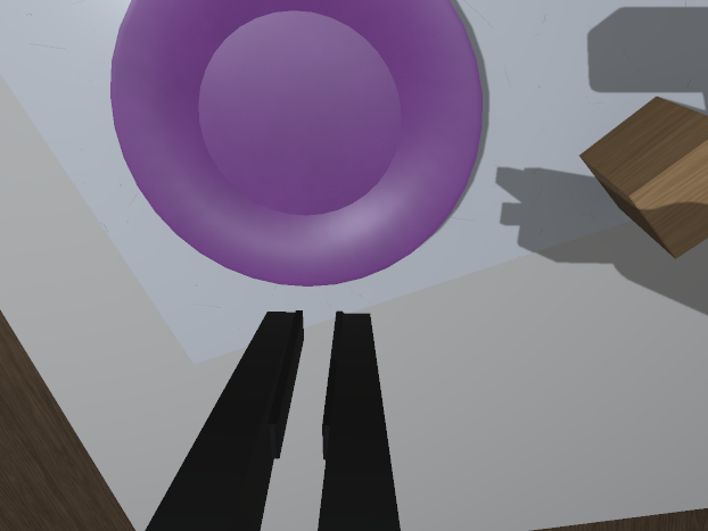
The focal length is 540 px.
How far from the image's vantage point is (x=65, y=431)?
1432 millimetres

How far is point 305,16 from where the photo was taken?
0.884 feet

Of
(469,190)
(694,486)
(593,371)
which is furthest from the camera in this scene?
(694,486)

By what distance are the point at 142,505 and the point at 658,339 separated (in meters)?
0.419

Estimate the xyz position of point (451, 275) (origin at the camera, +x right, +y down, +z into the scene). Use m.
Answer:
(0.062, 0.006, 0.340)

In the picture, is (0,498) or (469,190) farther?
(0,498)

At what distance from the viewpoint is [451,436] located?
40.5cm

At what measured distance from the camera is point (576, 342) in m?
0.362

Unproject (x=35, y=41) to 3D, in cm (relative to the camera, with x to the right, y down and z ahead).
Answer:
(-16.7, -11.8, 28.4)

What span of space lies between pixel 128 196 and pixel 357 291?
5.97 inches

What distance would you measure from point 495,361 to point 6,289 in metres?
0.331

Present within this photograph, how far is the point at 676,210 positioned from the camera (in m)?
0.243

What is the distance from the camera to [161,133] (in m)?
0.293

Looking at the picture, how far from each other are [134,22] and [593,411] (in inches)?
15.08

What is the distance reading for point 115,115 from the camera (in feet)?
0.934

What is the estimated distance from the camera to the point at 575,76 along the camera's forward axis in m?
0.281

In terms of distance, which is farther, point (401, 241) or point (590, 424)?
point (590, 424)
